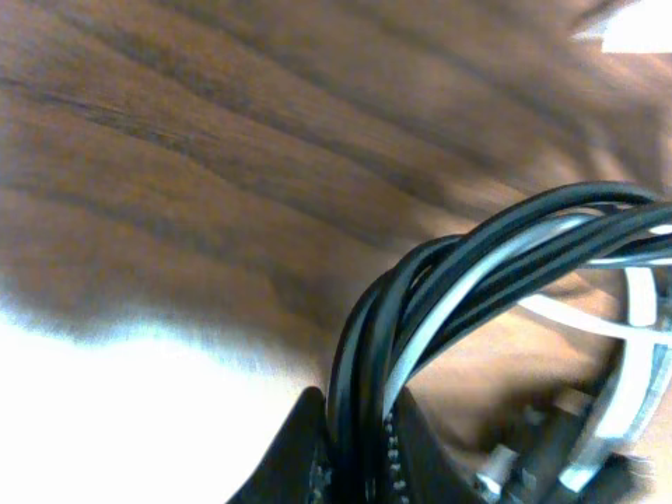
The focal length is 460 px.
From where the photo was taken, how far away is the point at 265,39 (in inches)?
2.90

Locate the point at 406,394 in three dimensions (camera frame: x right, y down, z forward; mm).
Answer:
(14, 27, 87)

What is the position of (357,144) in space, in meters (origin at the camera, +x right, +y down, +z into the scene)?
(0.004, -0.020, 0.086)

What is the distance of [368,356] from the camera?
83mm

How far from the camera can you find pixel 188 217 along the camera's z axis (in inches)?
3.19

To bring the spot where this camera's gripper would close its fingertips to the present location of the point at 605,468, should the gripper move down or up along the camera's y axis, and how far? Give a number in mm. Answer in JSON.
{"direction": "down", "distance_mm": 34}

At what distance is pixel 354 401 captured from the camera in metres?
0.081

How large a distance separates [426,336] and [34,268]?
2.70 inches

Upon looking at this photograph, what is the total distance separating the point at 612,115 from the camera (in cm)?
10.3

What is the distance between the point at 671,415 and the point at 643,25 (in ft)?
0.499

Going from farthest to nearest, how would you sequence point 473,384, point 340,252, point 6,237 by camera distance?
point 473,384, point 340,252, point 6,237

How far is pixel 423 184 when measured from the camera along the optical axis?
94 mm

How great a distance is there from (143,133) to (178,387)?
0.166 feet

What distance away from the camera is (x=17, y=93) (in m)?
0.066

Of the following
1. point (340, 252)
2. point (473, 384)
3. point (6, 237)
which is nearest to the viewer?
point (6, 237)

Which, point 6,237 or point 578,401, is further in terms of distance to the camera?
point 578,401

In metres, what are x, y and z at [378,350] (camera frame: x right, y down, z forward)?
(0.008, 0.018, 0.083)

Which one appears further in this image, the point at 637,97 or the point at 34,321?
the point at 637,97

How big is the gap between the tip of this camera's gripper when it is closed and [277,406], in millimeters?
19

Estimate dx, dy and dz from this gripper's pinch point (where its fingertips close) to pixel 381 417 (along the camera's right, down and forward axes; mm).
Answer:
(5, -4, -14)

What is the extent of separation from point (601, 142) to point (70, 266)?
0.115m

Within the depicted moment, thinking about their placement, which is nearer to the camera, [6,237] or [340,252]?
[6,237]

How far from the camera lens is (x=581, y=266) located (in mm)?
92

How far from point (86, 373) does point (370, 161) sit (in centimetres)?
6.6

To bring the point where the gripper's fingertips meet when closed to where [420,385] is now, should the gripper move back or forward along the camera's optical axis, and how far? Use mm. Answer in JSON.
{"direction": "forward", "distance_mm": 22}

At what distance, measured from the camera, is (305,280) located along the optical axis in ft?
0.307

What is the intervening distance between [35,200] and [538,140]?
0.097 meters
